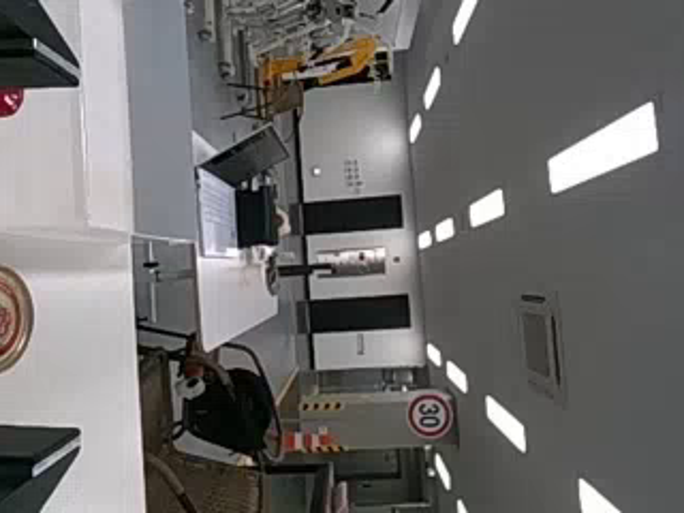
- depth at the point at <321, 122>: 268 in.
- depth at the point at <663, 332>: 104 in.
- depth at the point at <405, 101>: 274 in.
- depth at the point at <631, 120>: 107 in.
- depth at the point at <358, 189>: 273 in.
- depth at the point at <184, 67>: 24 in.
